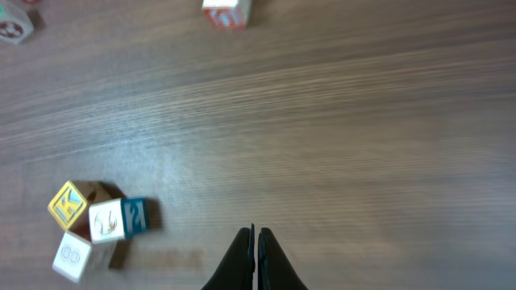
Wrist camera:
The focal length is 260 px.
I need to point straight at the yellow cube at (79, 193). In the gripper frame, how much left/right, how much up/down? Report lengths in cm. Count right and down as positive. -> [-14.4, 5.3]
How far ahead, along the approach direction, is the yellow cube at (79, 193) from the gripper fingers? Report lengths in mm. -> 103
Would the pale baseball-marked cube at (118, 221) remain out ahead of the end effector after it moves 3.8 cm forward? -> Yes
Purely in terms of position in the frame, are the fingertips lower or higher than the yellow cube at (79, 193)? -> Lower
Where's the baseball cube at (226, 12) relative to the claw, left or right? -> left
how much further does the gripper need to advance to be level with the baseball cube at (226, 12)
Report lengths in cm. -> 16.5
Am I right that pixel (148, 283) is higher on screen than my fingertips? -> No
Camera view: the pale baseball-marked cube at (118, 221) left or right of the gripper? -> left
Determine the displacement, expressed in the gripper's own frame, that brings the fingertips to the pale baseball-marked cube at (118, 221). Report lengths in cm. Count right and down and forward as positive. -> [-10.6, 6.6, 8.5]
